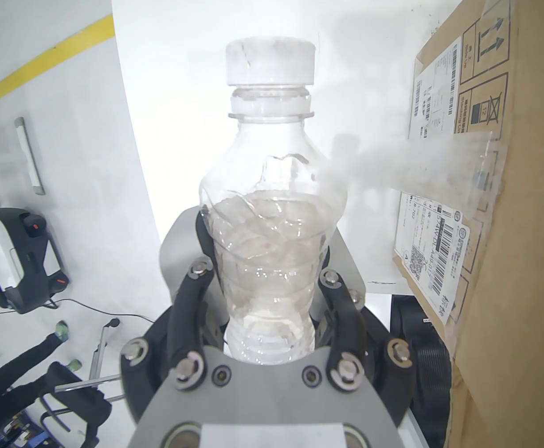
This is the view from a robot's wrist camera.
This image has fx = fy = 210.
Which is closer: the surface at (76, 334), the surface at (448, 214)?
surface at (448, 214)
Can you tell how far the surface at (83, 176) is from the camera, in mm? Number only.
1167
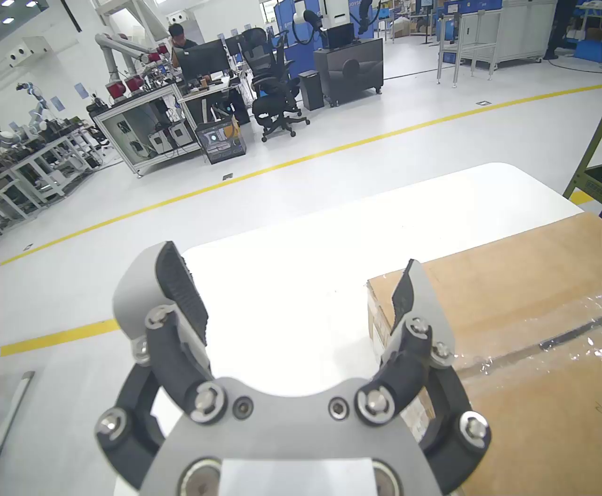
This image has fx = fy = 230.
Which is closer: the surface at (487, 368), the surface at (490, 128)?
surface at (487, 368)
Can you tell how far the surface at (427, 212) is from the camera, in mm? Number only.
539
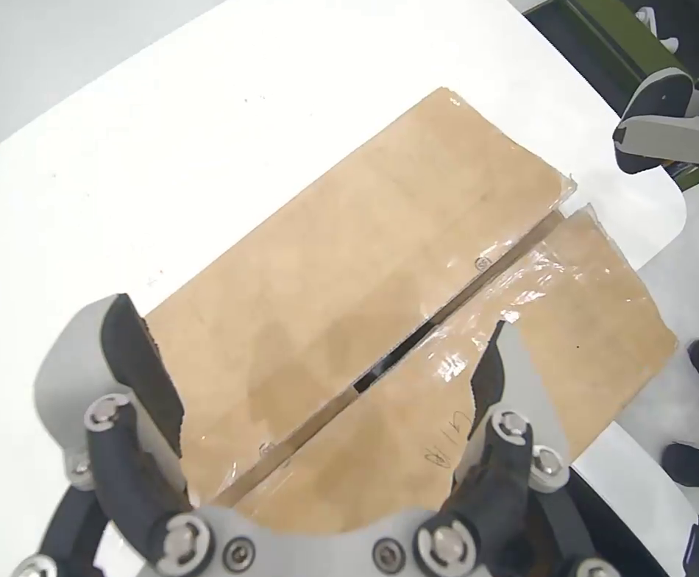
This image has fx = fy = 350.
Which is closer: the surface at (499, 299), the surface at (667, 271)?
surface at (499, 299)
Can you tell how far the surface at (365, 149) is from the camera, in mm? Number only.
252
